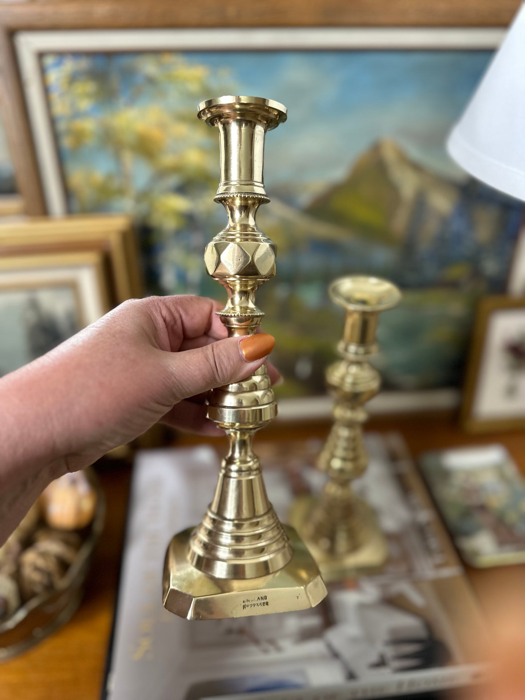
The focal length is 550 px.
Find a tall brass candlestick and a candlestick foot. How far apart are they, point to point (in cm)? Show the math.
Tall brass candlestick: at (239, 501), depth ≈ 32.9 cm
Candlestick foot: at (238, 592), depth ≈ 31.3 cm
Difference across the image ≈ 4.7 cm
Depth difference = 32.9 - 31.3 = 1.6 cm
Distance = sqrt(difference across the image^2 + depth difference^2) = sqrt(4.7^2 + 1.6^2) = 5.0 cm
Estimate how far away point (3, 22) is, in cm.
47.2
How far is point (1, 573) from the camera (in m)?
0.434
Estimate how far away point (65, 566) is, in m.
0.455
